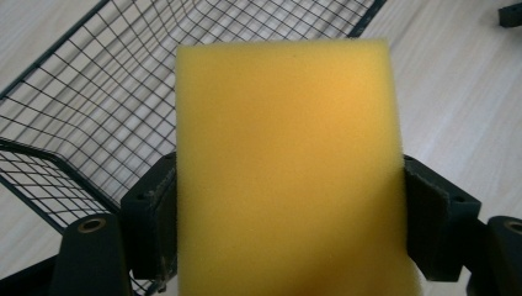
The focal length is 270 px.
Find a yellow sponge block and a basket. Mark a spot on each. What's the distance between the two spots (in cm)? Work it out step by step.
Yellow sponge block: at (292, 204), depth ≈ 7.5 cm
Basket: at (88, 106), depth ≈ 23.7 cm
Offset in the image plane ≈ 17.1 cm
Depth offset = 23.7 - 7.5 = 16.2 cm
Total distance = sqrt(offset in the image plane^2 + depth offset^2) = sqrt(17.1^2 + 16.2^2) = 23.6 cm
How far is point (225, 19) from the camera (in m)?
0.259
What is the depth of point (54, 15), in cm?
25.5
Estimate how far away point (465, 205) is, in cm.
6.4
